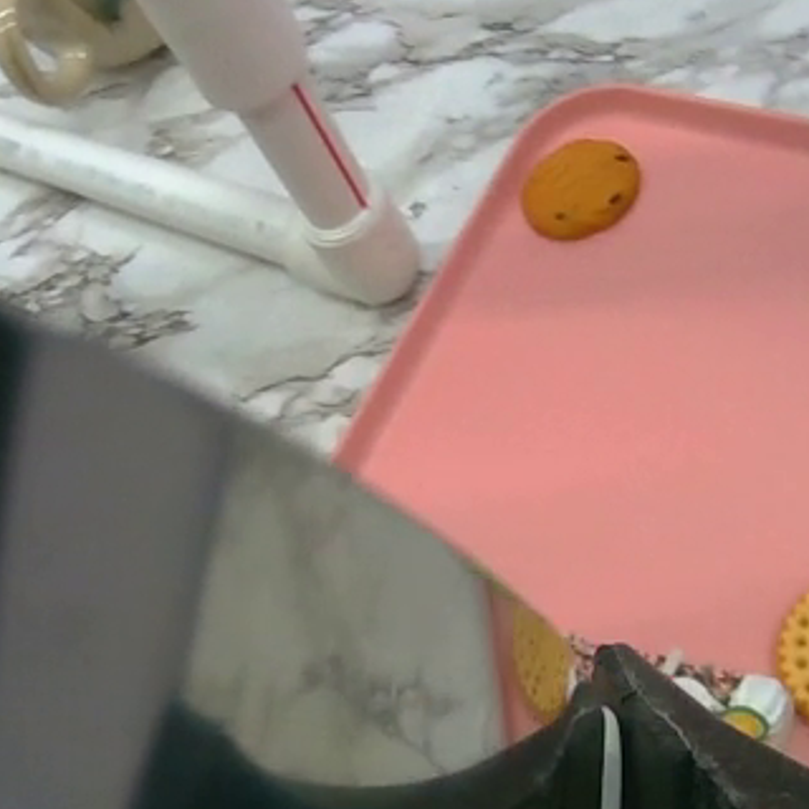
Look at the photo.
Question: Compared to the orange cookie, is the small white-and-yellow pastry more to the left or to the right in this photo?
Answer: right

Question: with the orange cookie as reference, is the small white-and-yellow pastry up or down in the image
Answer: down

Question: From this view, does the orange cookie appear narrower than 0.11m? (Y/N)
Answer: Y

